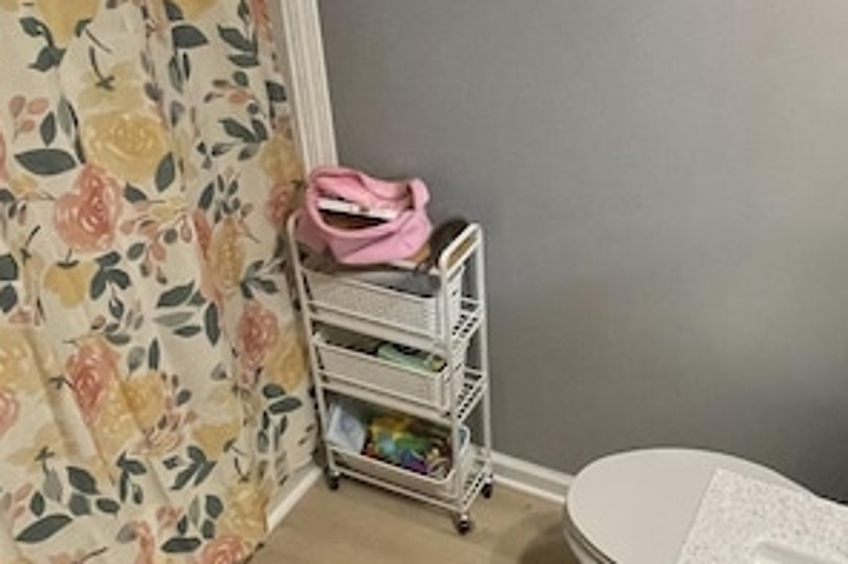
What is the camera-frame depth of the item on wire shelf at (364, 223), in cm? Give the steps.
Opposite edges: (296, 217), (431, 217)
Physical size across the view ≈ 26.5 cm
Size in pixels = 431 - 296 = 135 px
Focal length ≈ 990 px
Distance from the camera = focal length · physical size / size in pixels = 990 · 26.5 / 135 = 194.3 cm
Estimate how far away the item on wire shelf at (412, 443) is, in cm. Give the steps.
Opposite edges: (365, 431), (452, 460)
Physical size across the view ≈ 20.1 cm
Size in pixels = √((452 - 365)² + (460 - 431)²) = 92 px
Distance from the camera = focal length · physical size / size in pixels = 990 · 20.1 / 92 = 216.3 cm
